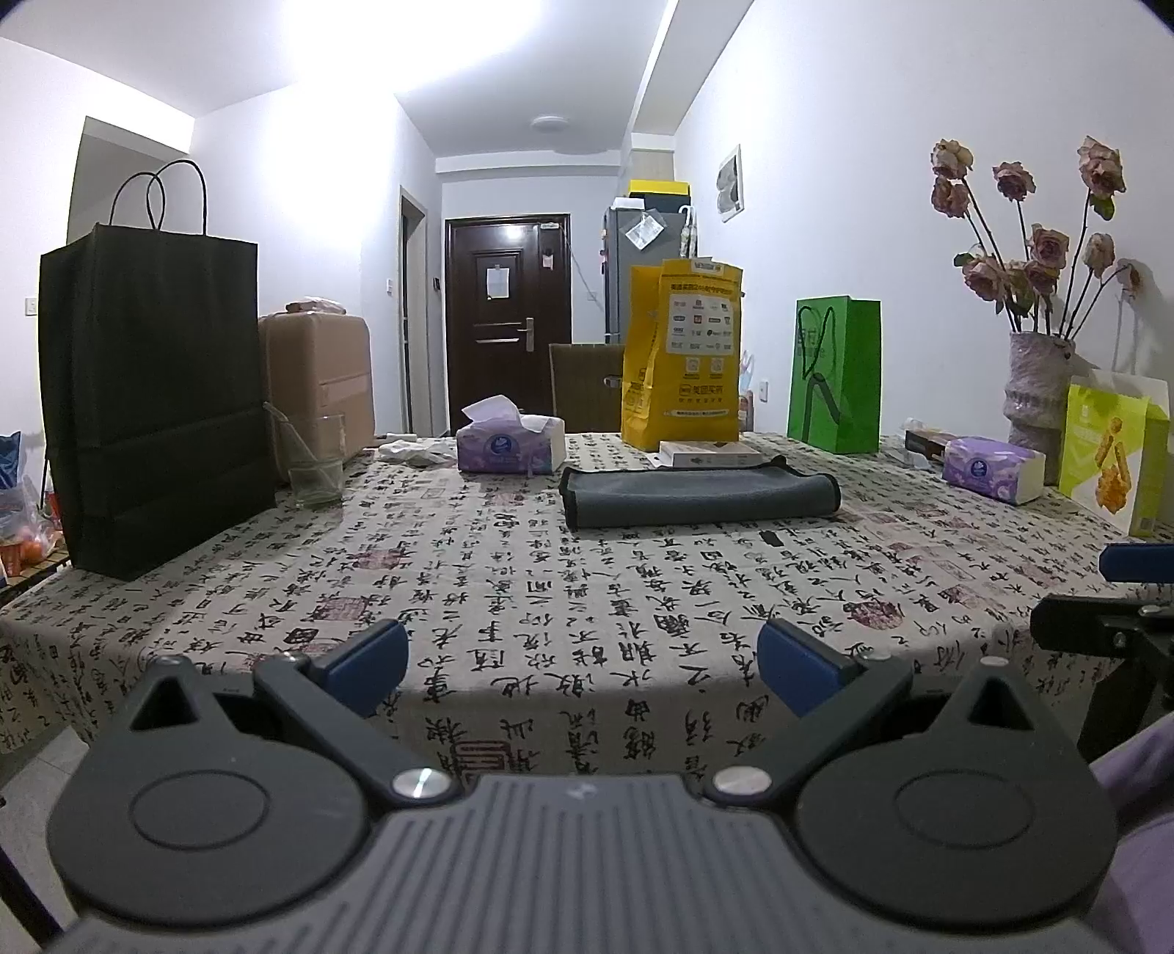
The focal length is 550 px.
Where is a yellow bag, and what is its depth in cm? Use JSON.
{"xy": [682, 349], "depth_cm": 82.1}
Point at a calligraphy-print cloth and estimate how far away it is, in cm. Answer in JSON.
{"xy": [593, 650], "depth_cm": 31.7}
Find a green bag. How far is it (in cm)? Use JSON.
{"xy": [837, 332], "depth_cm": 83.9}
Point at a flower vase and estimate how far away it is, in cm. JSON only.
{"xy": [1041, 359], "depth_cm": 61.0}
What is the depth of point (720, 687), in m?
0.28
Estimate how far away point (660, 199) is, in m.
3.24
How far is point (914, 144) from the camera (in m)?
0.97
